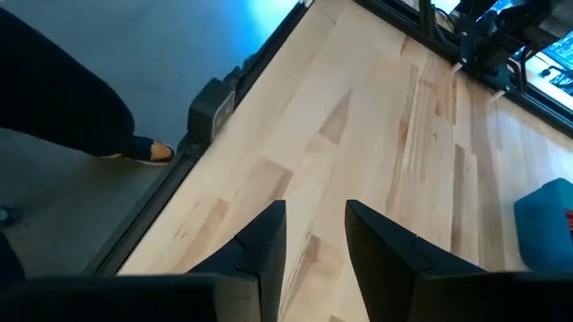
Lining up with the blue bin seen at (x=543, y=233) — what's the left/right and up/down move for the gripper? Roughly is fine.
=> Right: 319 mm, then down: 166 mm.
